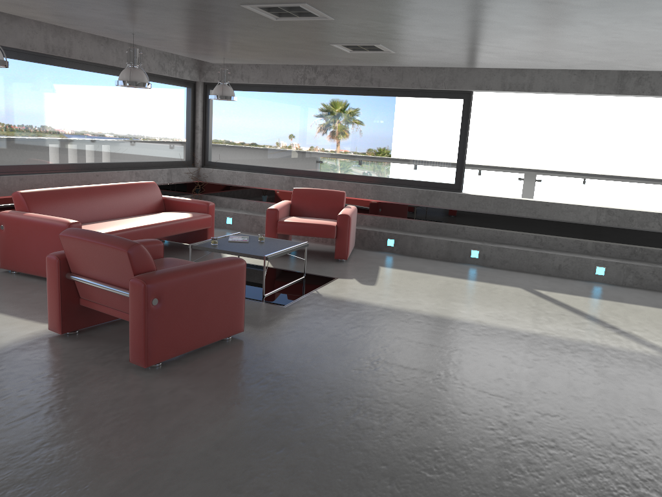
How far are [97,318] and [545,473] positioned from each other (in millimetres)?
3542

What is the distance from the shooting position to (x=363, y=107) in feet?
30.0

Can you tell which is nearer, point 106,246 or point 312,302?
point 106,246

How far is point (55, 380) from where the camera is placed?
3.76 meters

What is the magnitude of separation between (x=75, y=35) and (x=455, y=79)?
17.2 feet

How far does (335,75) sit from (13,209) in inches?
196

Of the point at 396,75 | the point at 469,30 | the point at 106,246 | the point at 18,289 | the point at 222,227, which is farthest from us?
the point at 222,227

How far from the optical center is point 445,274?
24.8 ft

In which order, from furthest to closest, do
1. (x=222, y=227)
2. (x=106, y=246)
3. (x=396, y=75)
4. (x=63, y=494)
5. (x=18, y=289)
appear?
(x=222, y=227) > (x=396, y=75) > (x=18, y=289) > (x=106, y=246) > (x=63, y=494)

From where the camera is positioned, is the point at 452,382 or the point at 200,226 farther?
the point at 200,226

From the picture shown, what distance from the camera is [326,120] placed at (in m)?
9.43

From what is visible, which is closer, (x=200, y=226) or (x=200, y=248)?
(x=200, y=248)

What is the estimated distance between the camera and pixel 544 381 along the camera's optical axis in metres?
4.28

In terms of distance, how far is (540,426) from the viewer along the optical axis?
3.57m

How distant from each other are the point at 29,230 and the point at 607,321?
6.06 metres

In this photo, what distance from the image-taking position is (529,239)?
8314 mm

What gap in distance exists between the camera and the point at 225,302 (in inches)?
178

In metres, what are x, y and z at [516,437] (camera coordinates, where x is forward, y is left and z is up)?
(3.42, -1.11, -1.13)

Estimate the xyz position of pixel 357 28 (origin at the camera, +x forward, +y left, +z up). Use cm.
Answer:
(513, -23, 196)

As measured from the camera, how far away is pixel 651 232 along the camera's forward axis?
769 centimetres

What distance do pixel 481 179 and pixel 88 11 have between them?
7608 mm

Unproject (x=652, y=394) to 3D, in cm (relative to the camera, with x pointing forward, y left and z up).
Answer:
(417, -234, -106)

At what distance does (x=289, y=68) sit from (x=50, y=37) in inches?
142
